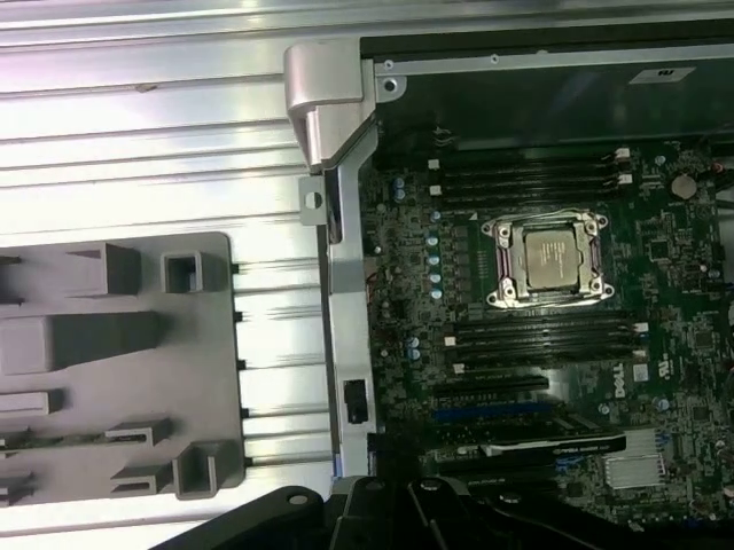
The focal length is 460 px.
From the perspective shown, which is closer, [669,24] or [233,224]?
[669,24]

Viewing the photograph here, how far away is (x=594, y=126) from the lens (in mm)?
330

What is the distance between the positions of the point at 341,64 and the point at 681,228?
1.026 feet

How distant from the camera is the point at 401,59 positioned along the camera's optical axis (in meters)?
0.211

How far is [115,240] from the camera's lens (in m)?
0.369

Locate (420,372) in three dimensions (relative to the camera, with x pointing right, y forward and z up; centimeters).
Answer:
(4.3, 35.6, -7.1)

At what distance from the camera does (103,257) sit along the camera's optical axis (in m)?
0.329

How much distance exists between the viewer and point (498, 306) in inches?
14.08

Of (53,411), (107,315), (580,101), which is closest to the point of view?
(580,101)

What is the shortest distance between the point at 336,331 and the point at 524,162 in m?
0.240

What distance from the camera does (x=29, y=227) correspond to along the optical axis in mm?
374

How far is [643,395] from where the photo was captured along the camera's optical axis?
1.173 ft

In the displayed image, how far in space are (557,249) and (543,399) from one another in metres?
0.119

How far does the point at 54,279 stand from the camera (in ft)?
1.198

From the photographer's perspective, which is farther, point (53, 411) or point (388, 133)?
point (53, 411)

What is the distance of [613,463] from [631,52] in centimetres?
29.0

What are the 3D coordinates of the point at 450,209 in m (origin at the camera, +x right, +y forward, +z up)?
(0.067, 0.360, 0.057)

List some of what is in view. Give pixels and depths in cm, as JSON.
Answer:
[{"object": "computer case", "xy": [334, 287], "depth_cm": 21.0}, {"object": "motherboard", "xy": [401, 262], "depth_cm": 35.8}, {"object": "processor socket", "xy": [548, 258], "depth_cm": 35.3}]
